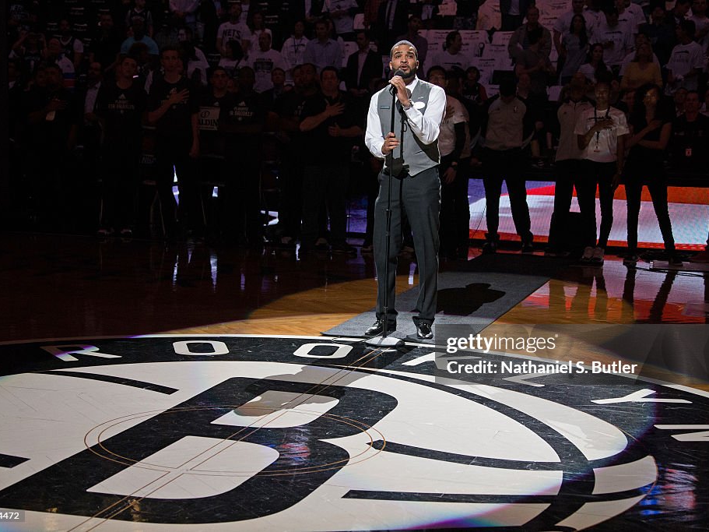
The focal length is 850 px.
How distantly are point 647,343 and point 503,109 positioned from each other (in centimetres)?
441

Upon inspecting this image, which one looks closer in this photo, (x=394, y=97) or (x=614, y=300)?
(x=394, y=97)

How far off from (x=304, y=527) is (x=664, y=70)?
29.0 ft

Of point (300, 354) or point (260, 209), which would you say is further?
point (260, 209)

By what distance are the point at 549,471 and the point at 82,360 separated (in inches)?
95.5

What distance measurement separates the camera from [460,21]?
34.5ft

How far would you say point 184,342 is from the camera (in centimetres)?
469

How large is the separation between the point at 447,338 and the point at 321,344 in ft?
2.48

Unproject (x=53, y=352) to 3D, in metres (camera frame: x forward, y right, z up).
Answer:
(4.35, -1.55, -0.44)

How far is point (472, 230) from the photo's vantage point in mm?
10355

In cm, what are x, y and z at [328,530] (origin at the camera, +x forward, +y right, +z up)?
(237, -7, -74)

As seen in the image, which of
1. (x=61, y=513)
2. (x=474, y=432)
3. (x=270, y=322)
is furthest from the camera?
(x=270, y=322)

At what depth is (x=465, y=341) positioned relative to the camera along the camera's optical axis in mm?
4881

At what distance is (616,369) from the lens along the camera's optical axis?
175 inches

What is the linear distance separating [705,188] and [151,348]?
7.09 m

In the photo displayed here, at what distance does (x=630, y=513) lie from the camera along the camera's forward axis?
254 cm

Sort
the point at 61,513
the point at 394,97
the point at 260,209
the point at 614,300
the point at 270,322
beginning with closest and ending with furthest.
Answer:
the point at 61,513 < the point at 394,97 < the point at 270,322 < the point at 614,300 < the point at 260,209

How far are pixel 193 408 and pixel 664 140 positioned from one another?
6624 mm

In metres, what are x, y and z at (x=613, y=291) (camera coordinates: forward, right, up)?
(6.99, 2.14, -0.21)

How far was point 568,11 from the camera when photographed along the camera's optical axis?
33.3 ft

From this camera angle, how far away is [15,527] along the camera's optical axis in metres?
2.33

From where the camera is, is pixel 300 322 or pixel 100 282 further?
pixel 100 282

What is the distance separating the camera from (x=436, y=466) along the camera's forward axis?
114 inches
